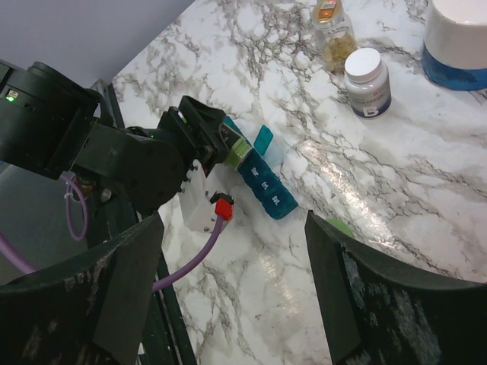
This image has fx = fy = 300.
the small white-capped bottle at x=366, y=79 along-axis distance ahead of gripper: 22.4 centimeters
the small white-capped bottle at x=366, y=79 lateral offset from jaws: Right 14.4 centimeters
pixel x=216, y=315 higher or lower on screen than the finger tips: Lower
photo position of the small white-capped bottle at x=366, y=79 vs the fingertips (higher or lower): Higher
